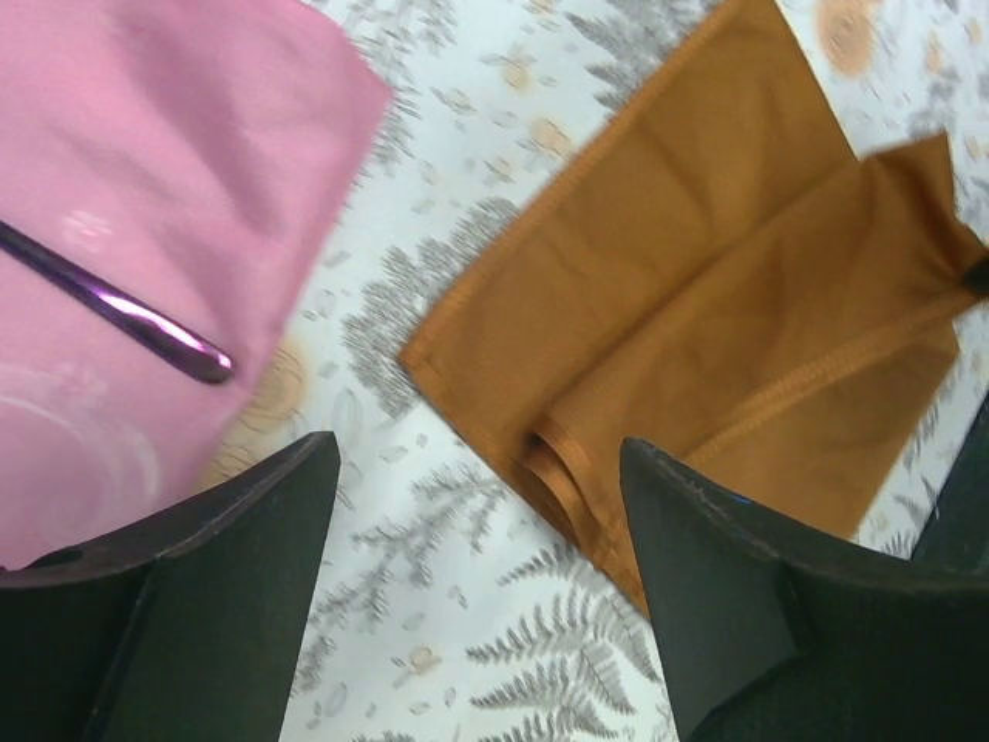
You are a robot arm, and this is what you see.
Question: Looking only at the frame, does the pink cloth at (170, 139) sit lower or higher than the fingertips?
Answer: higher

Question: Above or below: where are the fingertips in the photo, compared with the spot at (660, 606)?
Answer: above

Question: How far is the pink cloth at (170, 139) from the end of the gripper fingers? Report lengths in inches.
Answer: 4.9

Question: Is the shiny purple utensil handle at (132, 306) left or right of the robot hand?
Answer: left

